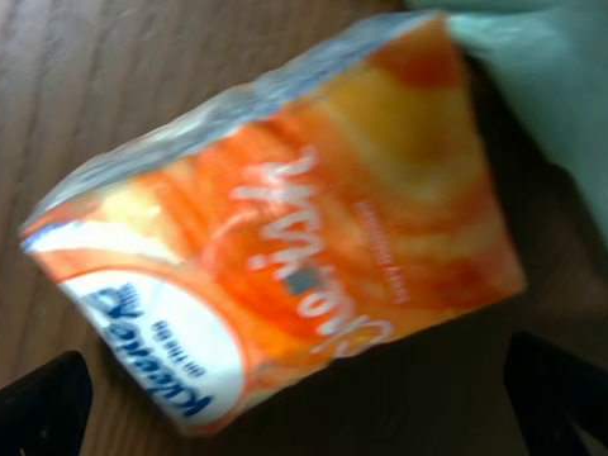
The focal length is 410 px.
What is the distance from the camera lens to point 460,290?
0.071 m

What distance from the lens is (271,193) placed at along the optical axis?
6.2 cm

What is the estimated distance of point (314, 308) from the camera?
6.8 cm

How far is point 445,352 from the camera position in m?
0.111

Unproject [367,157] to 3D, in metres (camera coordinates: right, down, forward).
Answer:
(0.010, -0.011, 0.062)

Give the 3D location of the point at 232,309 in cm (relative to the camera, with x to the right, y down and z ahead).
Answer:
(-1.2, 1.3, 6.6)

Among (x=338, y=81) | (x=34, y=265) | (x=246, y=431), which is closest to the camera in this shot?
(x=338, y=81)

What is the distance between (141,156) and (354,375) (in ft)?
0.256

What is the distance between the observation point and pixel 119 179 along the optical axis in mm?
62

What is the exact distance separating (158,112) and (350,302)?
0.052 metres

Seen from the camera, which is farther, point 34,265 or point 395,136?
point 34,265

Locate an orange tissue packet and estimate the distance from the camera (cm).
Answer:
(289,228), 6.3 cm

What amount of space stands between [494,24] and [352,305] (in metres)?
0.058

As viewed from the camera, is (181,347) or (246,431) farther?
(246,431)

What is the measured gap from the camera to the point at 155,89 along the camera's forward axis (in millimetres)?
78

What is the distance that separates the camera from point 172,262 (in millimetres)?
62

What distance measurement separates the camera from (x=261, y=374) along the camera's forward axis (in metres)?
0.071

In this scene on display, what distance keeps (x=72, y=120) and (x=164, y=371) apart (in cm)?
5.2
